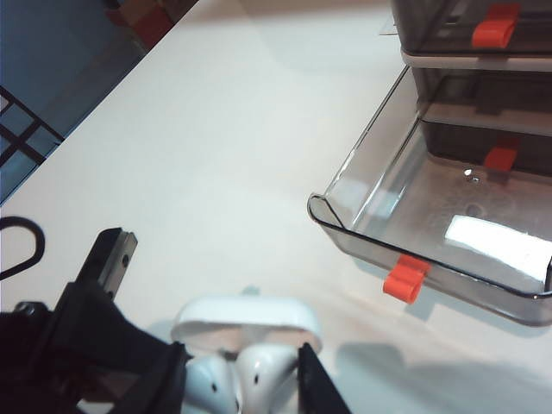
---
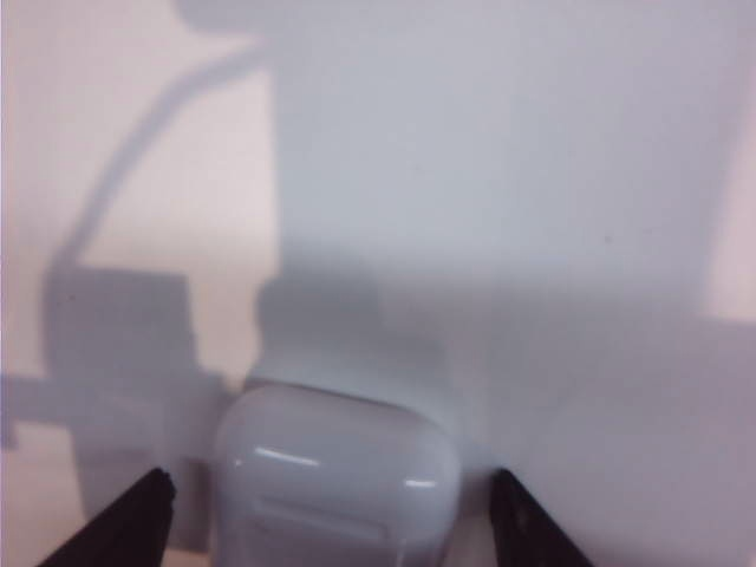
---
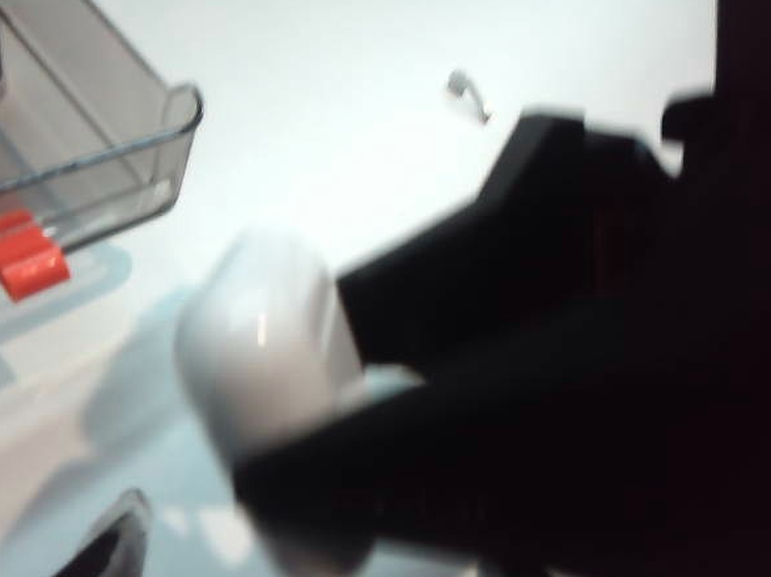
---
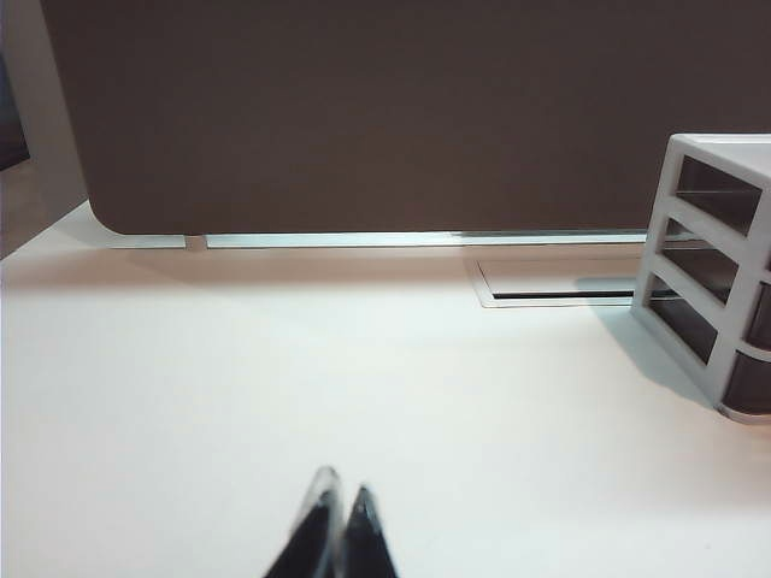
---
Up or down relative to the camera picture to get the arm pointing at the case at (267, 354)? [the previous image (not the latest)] up
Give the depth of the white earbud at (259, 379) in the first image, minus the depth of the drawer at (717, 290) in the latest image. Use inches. -11.1 inches
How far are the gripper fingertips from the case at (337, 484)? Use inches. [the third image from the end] 0.4 inches
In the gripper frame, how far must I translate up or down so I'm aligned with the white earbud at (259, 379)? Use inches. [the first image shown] 0.4 inches down
